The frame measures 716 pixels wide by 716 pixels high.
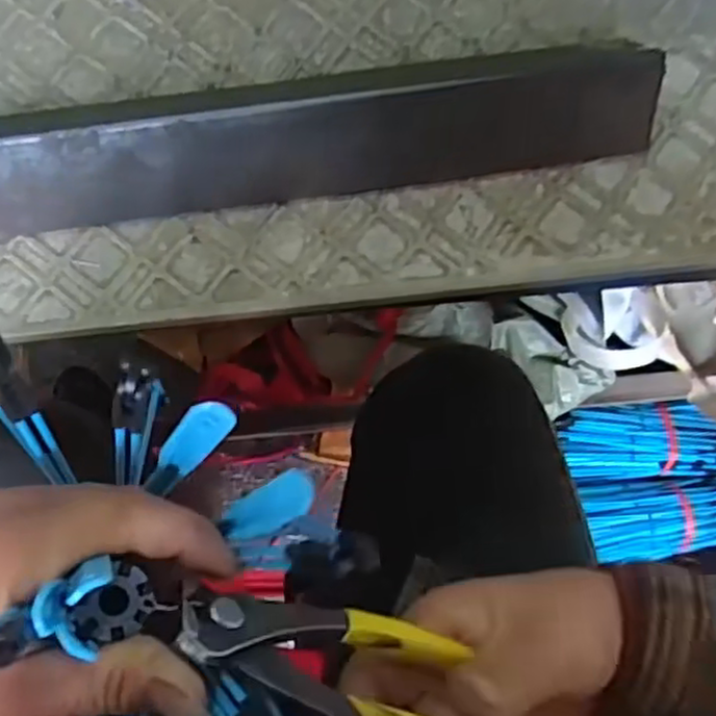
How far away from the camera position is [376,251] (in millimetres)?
289

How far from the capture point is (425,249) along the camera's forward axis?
0.293 m

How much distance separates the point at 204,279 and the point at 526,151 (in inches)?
5.25

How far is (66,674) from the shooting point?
0.178m

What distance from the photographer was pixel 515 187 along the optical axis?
304mm

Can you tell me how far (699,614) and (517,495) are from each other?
231 mm

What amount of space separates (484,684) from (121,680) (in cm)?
11.2

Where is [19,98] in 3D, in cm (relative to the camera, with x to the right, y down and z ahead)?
(-13.4, -10.1, 27.8)

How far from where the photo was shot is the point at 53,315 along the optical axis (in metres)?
0.262

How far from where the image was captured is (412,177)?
0.296m

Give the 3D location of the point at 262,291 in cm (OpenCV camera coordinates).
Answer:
(-3.8, -2.4, 27.8)

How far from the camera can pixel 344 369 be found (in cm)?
98.9

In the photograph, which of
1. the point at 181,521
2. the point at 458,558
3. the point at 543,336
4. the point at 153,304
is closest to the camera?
the point at 181,521

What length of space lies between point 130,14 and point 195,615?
23.4cm

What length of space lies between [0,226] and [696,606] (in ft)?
0.967

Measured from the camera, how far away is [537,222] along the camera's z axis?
0.992ft

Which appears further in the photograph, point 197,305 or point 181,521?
point 197,305

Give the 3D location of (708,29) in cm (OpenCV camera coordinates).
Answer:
(13.5, -12.8, 33.1)

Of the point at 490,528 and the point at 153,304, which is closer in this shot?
the point at 153,304

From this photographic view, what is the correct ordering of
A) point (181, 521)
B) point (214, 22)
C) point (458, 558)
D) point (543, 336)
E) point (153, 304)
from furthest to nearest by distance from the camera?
point (543, 336) → point (458, 558) → point (214, 22) → point (153, 304) → point (181, 521)

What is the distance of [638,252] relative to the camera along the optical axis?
30.6 cm

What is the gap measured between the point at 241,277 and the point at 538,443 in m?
0.305

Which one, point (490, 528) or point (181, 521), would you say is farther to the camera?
point (490, 528)
